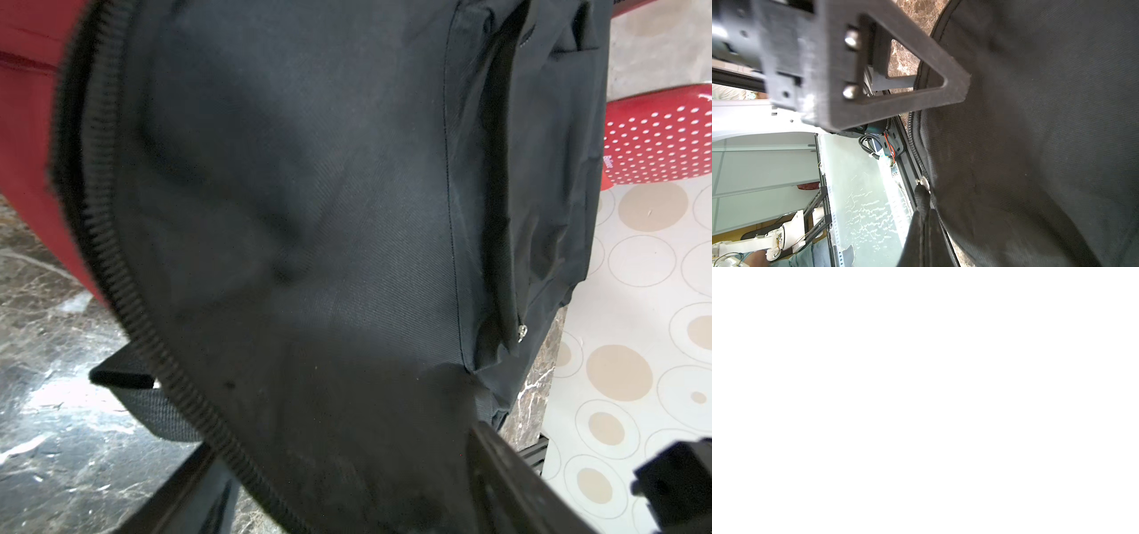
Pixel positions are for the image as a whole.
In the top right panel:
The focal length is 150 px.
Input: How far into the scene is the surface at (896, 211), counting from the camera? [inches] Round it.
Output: 14 inches or so.
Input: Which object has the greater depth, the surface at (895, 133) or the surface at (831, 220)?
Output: My answer is the surface at (831, 220).
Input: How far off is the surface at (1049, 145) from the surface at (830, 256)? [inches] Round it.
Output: Around 31 inches.
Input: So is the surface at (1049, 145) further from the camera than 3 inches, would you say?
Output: Yes
